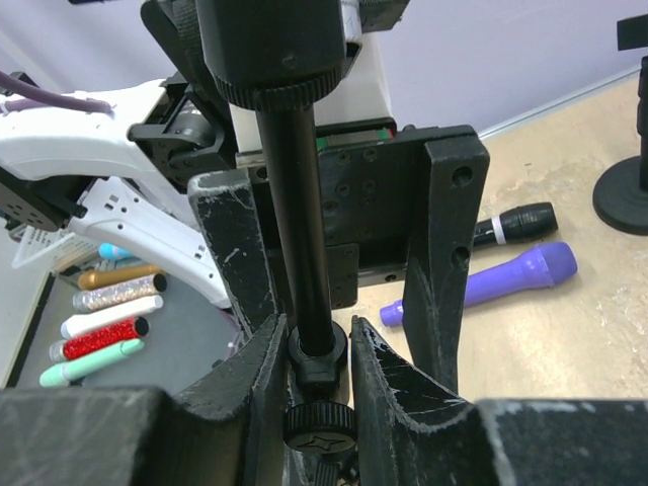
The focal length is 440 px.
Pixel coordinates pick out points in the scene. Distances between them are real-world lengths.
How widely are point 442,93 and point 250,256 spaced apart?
62.0 centimetres

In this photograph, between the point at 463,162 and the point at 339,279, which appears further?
the point at 339,279

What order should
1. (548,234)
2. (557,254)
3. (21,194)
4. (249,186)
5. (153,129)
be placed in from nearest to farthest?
(249,186) < (153,129) < (21,194) < (557,254) < (548,234)

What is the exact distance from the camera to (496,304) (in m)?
0.522

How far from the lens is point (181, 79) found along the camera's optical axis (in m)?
0.293

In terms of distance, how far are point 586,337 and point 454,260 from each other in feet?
1.235

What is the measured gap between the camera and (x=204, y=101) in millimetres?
242

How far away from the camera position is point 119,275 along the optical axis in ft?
2.982

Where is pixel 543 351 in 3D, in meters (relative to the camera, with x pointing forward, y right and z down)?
(0.467, 0.236, 0.117)

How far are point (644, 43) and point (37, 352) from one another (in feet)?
9.855

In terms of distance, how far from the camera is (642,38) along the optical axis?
364 mm

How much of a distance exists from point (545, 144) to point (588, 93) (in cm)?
11.9

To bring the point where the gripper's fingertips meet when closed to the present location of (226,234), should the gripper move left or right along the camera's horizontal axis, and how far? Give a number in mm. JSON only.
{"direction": "left", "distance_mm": 33}

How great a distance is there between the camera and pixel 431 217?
0.158 metres

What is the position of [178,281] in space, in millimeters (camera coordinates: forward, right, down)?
(848, -280, 75)

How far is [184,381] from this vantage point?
694 millimetres

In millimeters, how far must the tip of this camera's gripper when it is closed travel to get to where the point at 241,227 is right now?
44

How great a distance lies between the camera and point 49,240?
3.990ft

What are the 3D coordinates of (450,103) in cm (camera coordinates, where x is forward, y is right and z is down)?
(70.0, 20.1, -22.2)

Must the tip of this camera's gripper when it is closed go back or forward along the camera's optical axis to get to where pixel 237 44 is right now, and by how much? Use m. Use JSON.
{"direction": "back", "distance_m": 0.075}

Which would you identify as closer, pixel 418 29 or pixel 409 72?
pixel 418 29

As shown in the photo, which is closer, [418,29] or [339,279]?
[339,279]

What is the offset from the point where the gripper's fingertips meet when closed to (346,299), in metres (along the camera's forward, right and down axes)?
(0.067, 0.012, -0.001)

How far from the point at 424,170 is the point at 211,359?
61.4 cm

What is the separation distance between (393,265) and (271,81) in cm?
13.0

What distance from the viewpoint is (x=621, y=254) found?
0.483 meters

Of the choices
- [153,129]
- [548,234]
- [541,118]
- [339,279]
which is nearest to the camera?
[339,279]
